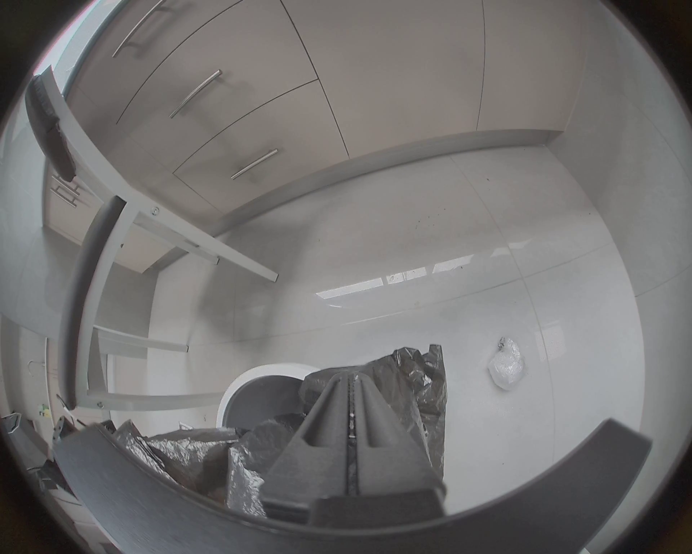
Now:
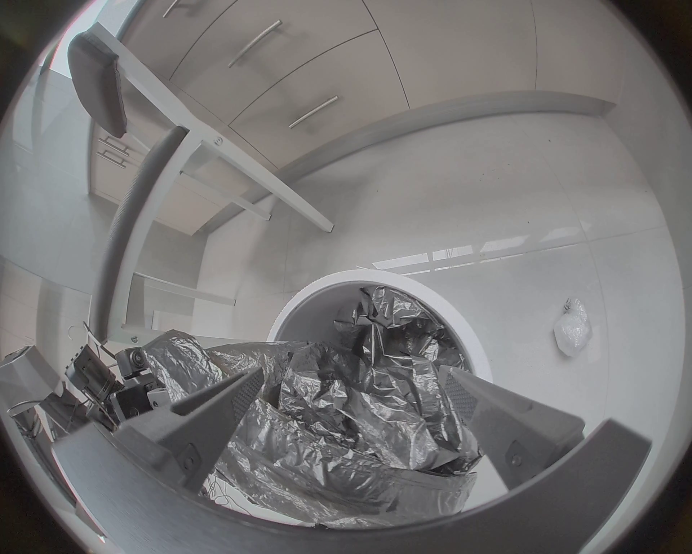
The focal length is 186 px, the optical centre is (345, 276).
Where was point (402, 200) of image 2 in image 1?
[342, 251]
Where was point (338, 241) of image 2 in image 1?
[282, 291]
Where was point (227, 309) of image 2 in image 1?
[180, 355]
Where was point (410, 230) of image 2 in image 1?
[349, 281]
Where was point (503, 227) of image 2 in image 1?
[437, 275]
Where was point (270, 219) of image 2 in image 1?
[218, 263]
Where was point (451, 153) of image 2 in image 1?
[390, 200]
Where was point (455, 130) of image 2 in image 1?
[395, 174]
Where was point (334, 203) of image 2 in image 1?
[278, 251]
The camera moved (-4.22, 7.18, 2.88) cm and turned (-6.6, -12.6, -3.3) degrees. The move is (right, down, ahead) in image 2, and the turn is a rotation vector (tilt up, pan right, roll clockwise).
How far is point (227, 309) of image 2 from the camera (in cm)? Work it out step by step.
In image 1: (180, 355)
Lens distortion: too large to triangulate
Depth by eye ≈ 70.3 cm
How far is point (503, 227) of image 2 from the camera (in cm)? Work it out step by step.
In image 1: (437, 275)
Lens distortion: too large to triangulate
Depth by eye ≈ 31.3 cm
